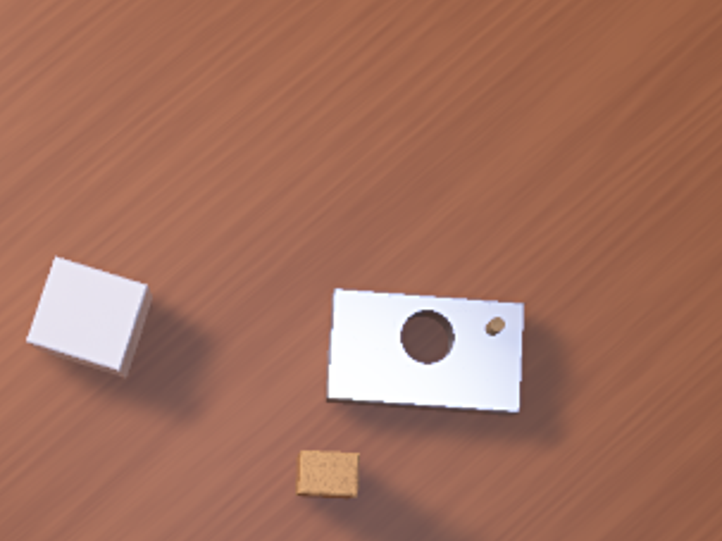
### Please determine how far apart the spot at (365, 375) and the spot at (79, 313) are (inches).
4.2 in

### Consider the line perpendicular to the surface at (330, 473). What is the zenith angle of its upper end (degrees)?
0°

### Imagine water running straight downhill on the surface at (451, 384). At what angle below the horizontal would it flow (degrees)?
0°

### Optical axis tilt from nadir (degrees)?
9°

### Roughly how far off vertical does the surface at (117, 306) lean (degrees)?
90°

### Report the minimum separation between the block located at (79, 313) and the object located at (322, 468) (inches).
2.8 in

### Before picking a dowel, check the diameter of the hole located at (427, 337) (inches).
0.8 in

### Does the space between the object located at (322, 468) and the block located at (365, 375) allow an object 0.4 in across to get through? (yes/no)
yes

